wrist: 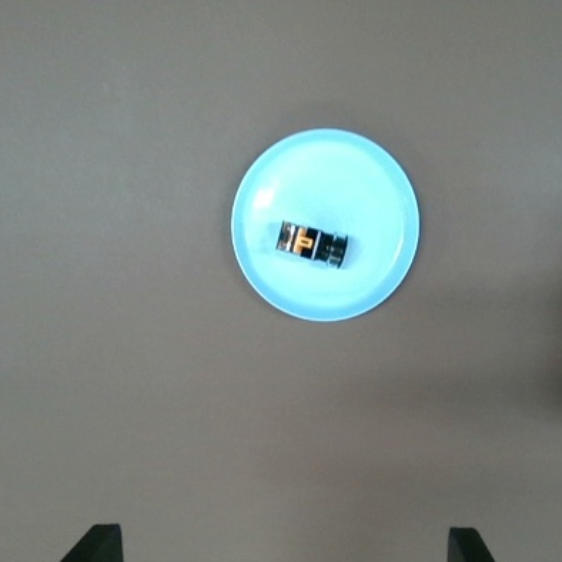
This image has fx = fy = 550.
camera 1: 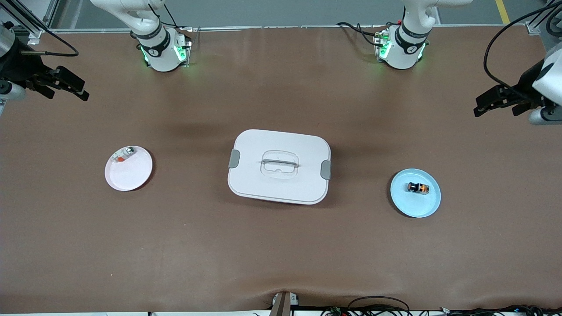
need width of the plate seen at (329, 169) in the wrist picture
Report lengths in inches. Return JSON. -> {"answer_in": 7}
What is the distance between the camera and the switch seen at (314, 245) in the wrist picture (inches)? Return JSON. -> {"answer_in": 21}
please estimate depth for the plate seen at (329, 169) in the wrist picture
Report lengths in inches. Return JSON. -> {"answer_in": 21}
